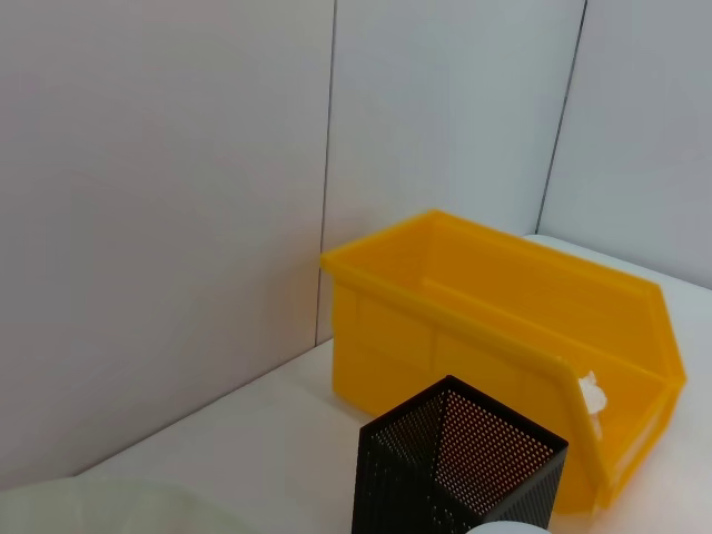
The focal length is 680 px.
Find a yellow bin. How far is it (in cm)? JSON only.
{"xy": [465, 299], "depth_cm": 54.7}
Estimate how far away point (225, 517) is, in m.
0.340
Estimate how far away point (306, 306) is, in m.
0.552
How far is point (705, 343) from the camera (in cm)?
63.6
